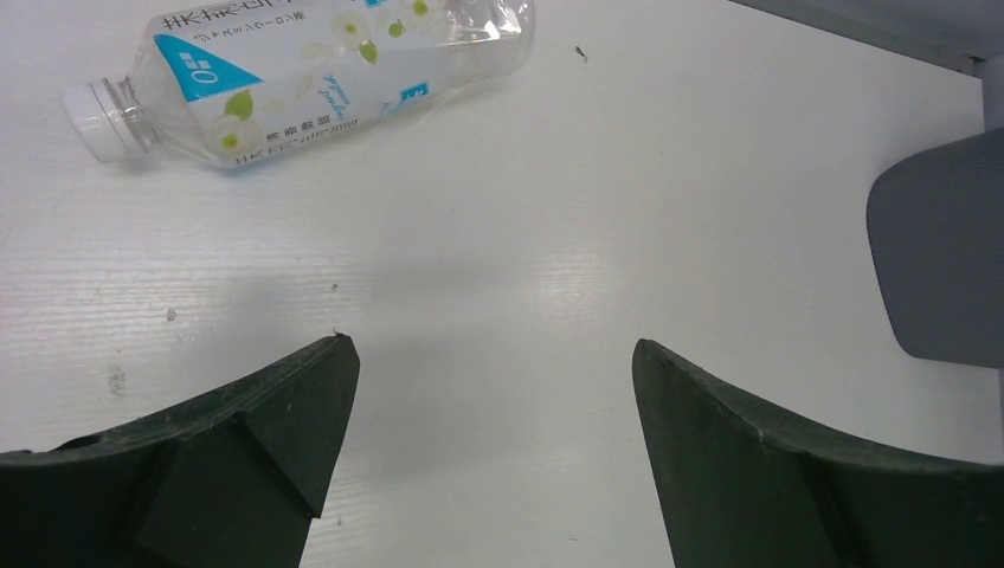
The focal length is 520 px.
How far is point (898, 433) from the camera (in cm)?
49.9
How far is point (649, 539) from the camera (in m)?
0.359
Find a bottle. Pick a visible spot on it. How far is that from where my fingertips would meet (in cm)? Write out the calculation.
Where the fingertips would meet: at (492, 347), depth ≈ 14.9 cm
Bottle: at (259, 76), depth ≈ 20.4 cm
Ahead = object depth - fingertip depth = 20.4 - 14.9 = 5.5 cm
Right of the fingertips ≈ -9.5 cm
Down from the fingertips ≈ -10.2 cm
Straight-line distance = sqrt(ahead^2 + right^2 + down^2) = sqrt(5.5^2 + (-9.5)^2 + (-10.2)^2) = 15.0 cm
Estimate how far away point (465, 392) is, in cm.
30.3
